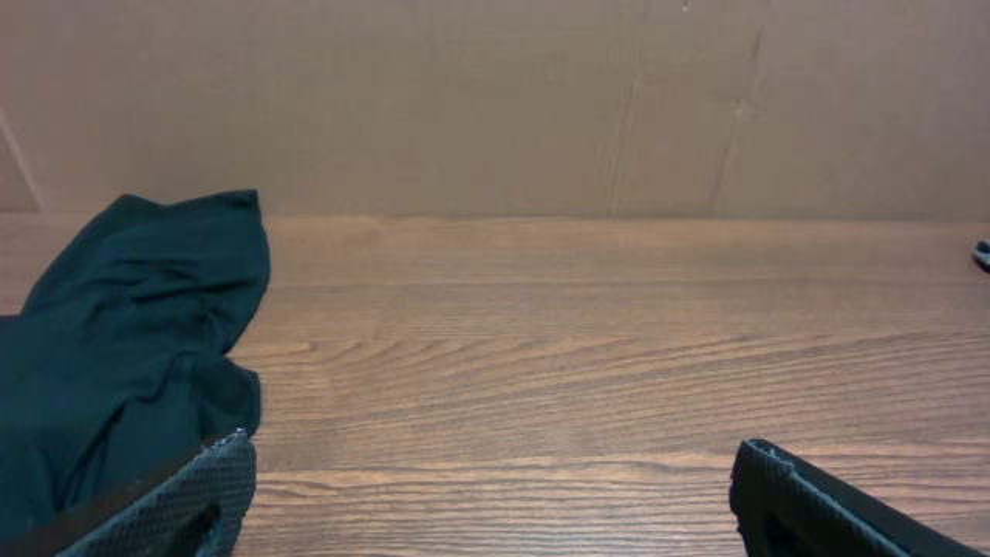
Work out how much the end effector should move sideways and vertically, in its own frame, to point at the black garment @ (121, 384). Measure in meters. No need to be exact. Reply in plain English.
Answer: To line the gripper up with the black garment @ (121, 384) in its own frame, it should move 0.22 m to the left and 0.11 m down.
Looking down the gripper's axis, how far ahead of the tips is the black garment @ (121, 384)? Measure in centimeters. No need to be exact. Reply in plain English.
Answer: The remaining forward travel before the fingers are even with the black garment @ (121, 384) is 17 cm.
